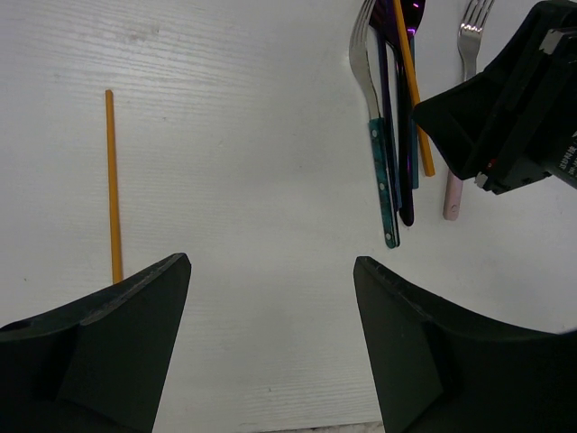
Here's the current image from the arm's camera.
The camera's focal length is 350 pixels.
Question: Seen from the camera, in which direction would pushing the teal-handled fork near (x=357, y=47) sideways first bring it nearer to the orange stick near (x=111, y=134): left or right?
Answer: left

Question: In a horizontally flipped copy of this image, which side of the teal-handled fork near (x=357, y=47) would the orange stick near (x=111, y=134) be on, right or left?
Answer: right

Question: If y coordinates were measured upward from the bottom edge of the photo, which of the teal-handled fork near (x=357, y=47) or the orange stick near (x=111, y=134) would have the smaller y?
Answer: the orange stick

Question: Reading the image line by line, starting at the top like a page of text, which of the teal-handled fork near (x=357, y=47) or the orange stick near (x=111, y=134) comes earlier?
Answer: the teal-handled fork

